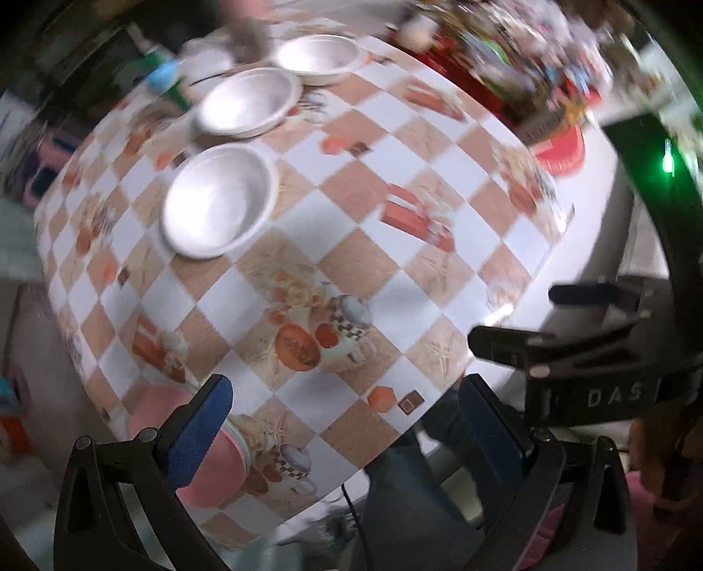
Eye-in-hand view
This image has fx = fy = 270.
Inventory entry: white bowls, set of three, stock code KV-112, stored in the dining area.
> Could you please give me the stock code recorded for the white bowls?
The stock code recorded for the white bowls is KV-112.
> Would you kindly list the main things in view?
White bowls, a pink bowl, a checkered table, gripper parts and a colorful pile of items
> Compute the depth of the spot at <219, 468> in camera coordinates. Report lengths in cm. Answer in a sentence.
The distance from the camera to the spot at <219, 468> is 21.3 cm.
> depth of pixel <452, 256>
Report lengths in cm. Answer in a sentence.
Seen from the camera, pixel <452, 256> lies at a depth of 28.3 cm.
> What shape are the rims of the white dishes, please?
Round
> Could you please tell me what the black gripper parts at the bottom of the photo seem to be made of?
They seem to be made of hard black plastic, with blue pads on the fingers.
